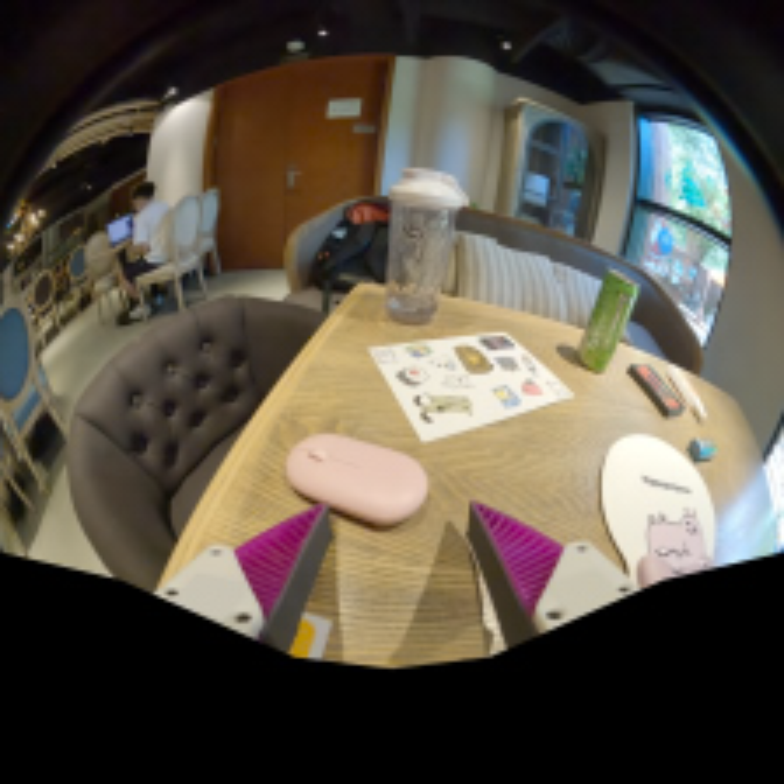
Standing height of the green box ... 13 cm
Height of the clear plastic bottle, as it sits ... 20 cm
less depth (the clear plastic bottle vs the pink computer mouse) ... The pink computer mouse
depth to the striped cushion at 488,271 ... 105 cm
